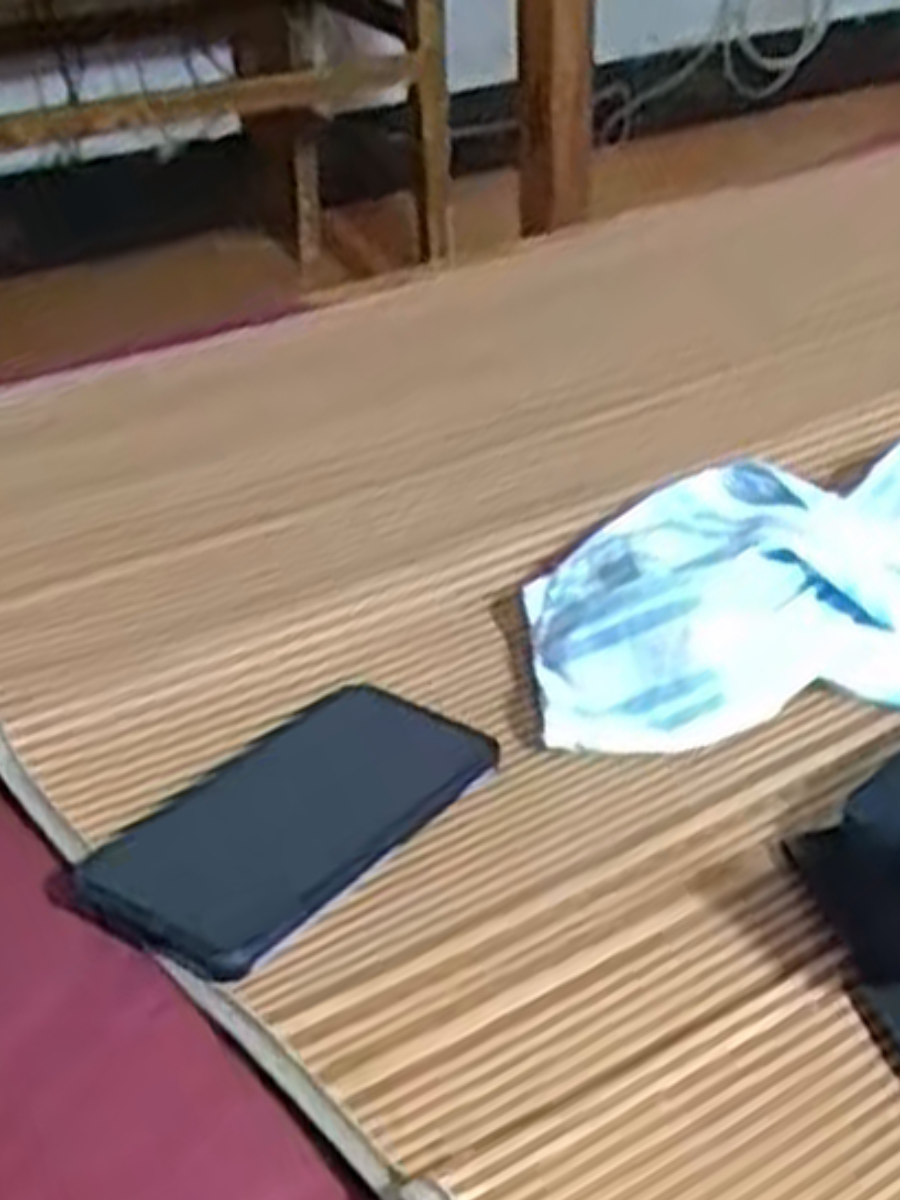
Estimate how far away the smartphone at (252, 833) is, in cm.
65.3
